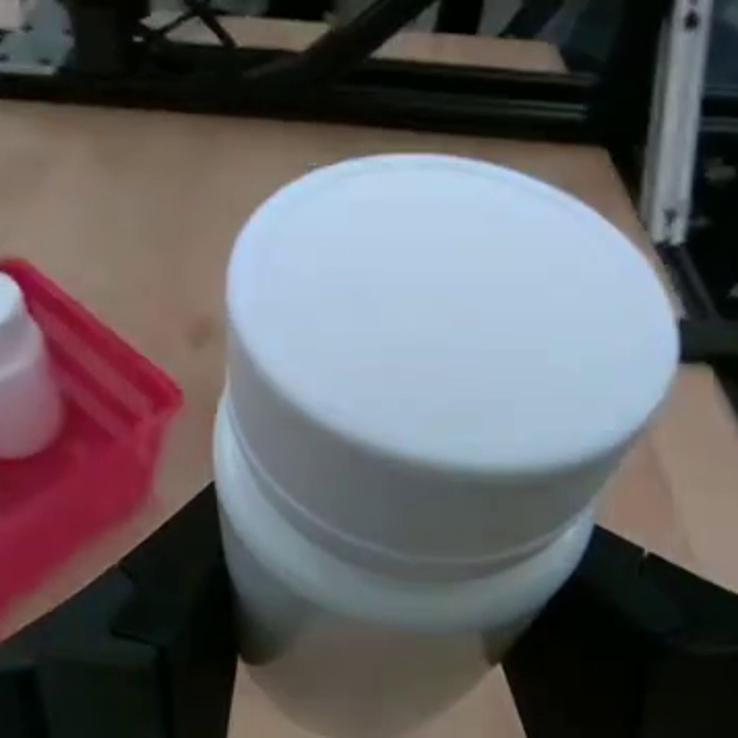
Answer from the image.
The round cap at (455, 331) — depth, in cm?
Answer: ~4.9 cm
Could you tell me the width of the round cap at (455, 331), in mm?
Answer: ~32 mm
